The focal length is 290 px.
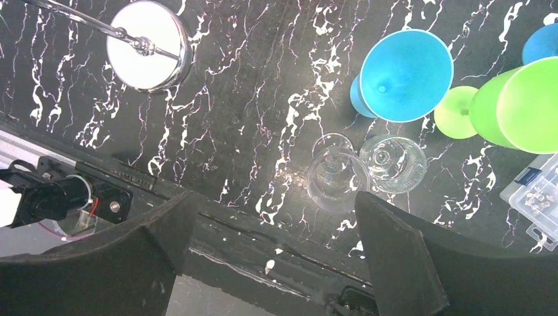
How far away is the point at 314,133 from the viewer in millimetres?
449

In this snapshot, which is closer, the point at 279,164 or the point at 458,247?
the point at 458,247

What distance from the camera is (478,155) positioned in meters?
0.414

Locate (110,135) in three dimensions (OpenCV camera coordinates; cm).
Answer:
(-30.4, -4.6, 50.9)

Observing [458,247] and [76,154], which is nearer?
[458,247]

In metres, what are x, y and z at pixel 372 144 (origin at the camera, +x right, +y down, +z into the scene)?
(0.112, -0.020, 0.344)

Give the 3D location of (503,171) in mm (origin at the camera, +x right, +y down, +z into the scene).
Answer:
(326, 15, 411)

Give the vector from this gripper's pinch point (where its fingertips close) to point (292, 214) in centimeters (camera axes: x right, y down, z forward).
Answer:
(2.9, 7.2, 32.4)

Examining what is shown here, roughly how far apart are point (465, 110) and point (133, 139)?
21.03 inches

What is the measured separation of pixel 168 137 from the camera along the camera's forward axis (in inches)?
19.33

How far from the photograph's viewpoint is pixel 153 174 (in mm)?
506

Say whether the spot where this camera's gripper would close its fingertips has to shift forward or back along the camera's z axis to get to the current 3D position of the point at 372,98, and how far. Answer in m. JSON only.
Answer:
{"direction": "forward", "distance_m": 0.191}

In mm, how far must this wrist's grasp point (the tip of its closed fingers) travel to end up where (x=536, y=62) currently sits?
271

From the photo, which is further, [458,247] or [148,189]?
[148,189]

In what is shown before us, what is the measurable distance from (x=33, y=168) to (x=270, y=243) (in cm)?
47.8

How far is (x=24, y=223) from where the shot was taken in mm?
400

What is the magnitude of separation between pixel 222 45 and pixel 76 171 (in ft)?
1.186

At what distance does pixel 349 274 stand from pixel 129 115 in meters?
0.466

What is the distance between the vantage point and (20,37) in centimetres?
51.1

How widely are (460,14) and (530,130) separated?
0.218 m

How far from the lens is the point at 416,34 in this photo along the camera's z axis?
260mm

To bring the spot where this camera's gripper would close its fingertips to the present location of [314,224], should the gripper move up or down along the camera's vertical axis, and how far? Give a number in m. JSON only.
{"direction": "down", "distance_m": 0.086}

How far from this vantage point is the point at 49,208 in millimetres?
427

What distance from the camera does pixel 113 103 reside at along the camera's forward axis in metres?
0.499

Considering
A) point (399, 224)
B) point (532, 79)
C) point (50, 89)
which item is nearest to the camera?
point (399, 224)

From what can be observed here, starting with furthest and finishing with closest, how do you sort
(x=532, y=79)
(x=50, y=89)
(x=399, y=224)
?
(x=50, y=89), (x=532, y=79), (x=399, y=224)

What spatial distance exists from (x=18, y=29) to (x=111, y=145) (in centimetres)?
26.7
